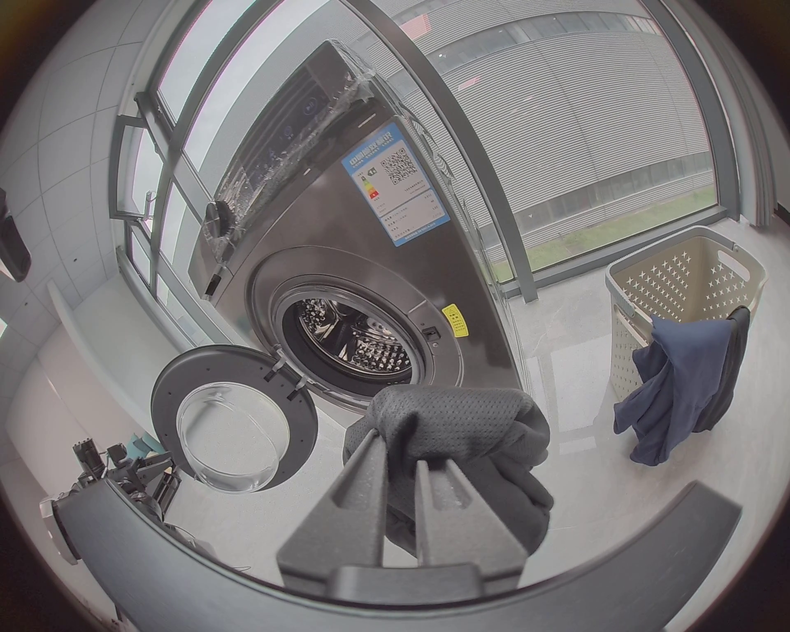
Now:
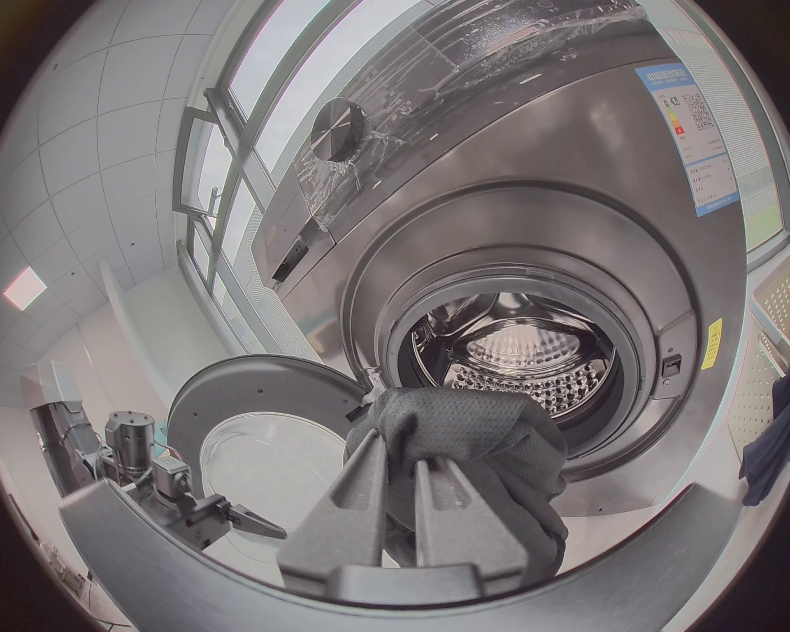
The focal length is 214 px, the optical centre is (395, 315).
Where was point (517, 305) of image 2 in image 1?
hidden
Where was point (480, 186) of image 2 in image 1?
[284, 249]
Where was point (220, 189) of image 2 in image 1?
[154, 193]
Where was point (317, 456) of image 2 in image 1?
[249, 406]
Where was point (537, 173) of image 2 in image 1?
[303, 241]
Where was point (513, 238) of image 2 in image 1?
[308, 271]
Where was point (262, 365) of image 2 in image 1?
[206, 352]
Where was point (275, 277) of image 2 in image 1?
[207, 292]
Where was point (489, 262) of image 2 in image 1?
[303, 283]
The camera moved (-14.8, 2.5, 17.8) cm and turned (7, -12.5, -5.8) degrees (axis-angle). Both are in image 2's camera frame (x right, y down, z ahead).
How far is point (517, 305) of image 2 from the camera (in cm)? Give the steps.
Match in image 1: hidden, so can't triangulate
Depth by eye ≈ 44.6 cm
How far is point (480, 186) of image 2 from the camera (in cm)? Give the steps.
Match in image 1: (284, 249)
Lens distortion: too large to triangulate
Depth by eye ≈ 13.7 cm
